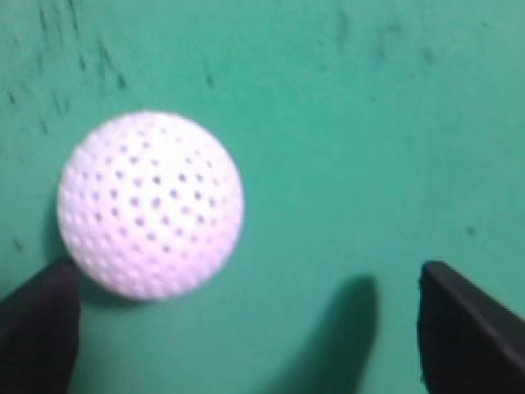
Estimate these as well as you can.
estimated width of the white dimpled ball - 4 centimeters
